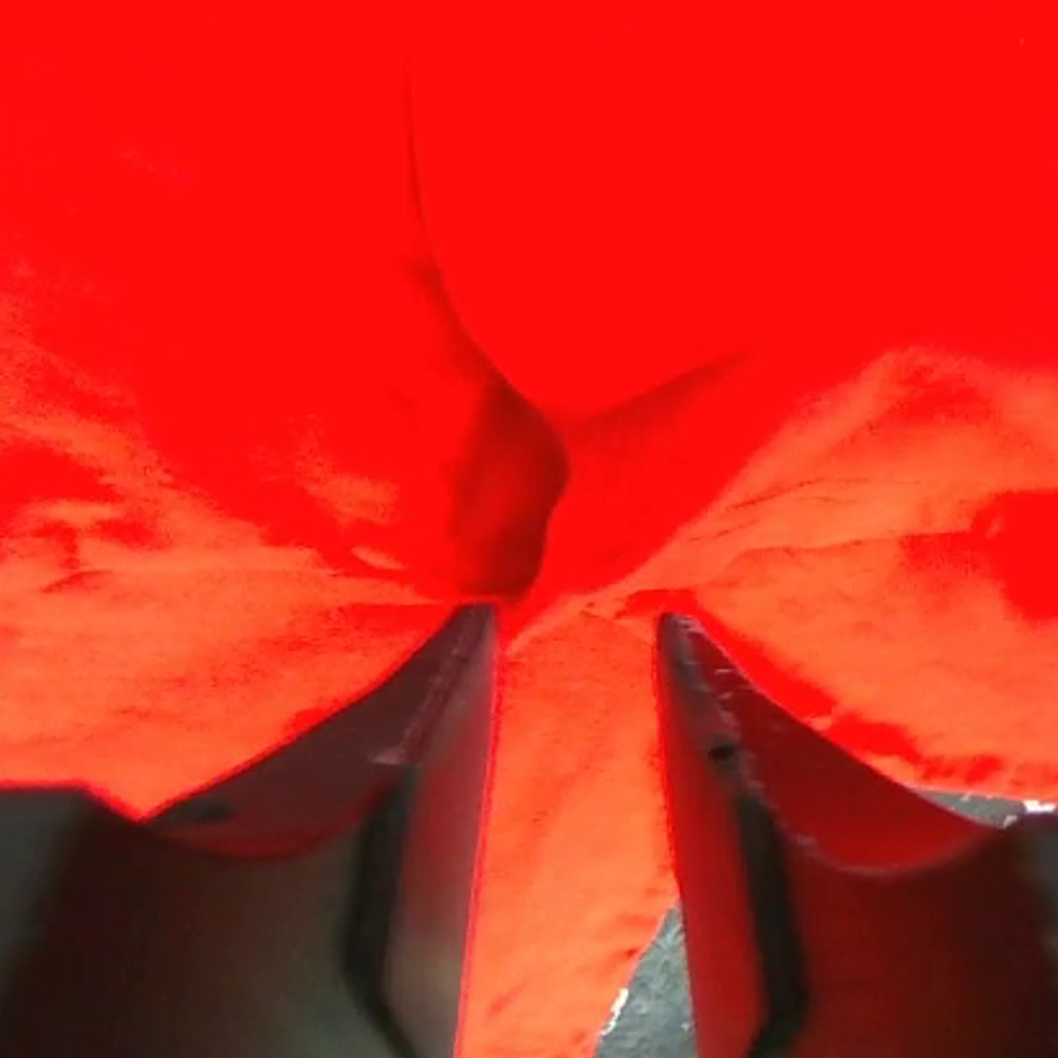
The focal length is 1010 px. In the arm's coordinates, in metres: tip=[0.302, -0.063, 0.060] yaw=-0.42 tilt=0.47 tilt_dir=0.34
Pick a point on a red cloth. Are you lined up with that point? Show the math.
Red cloth: at (879, 271)
Where the gripper would land: (491, 483)
Error right in the image ≈ 0.070 m
Error up in the image ≈ 0.037 m
Image right, in the arm's axes = (cos(yaw), sin(yaw)) = (cos(-0.42), sin(-0.42)) = (0.913, -0.408)
Image up, in the arm's axes = (-sin(yaw), cos(yaw)) = (0.408, 0.913)
Move = error right · image right + error up · image up = 0.070 · (0.913, -0.408) + 0.037 · (0.408, 0.913) = (0.079, 0.005) m
Goal = tip + move = (0.302, -0.063) + (0.079, 0.005) = (0.381, -0.058) m
Length of the move = √(0.079² + 0.005²) = 0.079 m
Lined up (within 0.02 m)? 0.079 ≥ 0.02, so no
